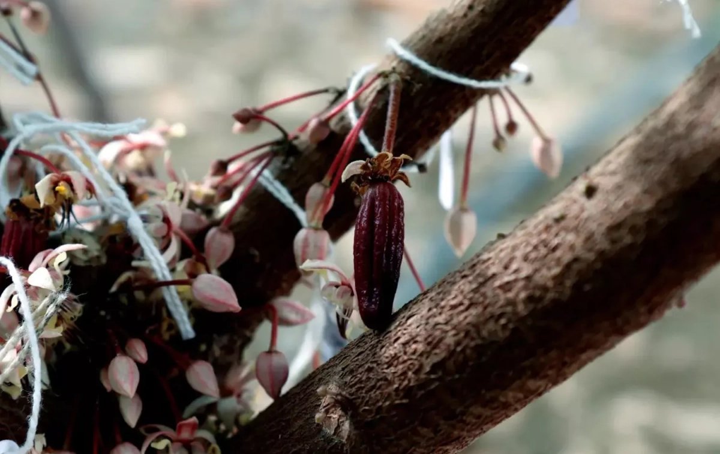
So how far is the dark red cacao pod at (378, 252) from the thin red stem at (348, 152)?
Measured in 3D, the distance from the dark red cacao pod at (378, 252) to the thin red stem at (348, 152) is 0.022 m.

how wide the dark red cacao pod at (378, 252) is?
To grasp the dark red cacao pod at (378, 252), the gripper must open about 0.007 m.

If you measured the thin red stem at (348, 152) with a tape, what would you get along its longest side?
In the real world, the longest dimension of the thin red stem at (348, 152) is about 0.020 m.

Work out how long the dark red cacao pod at (378, 252) is.
Judging from the image, the dark red cacao pod at (378, 252) is about 0.020 m long.

Where along the depth axis is the pale pink bud at (460, 229), counting from the camera?
In this image, the depth of the pale pink bud at (460, 229) is roughly 0.181 m.

